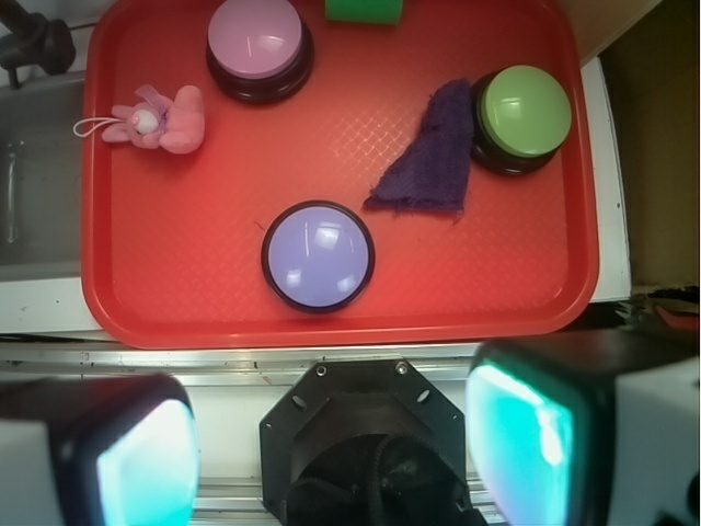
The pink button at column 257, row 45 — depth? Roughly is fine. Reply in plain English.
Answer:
Around 27cm.
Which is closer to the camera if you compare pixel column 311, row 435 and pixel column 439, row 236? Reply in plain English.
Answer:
The nearer one is pixel column 311, row 435.
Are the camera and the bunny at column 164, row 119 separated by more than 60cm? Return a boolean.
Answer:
False
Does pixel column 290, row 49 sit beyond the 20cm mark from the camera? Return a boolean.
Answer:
True
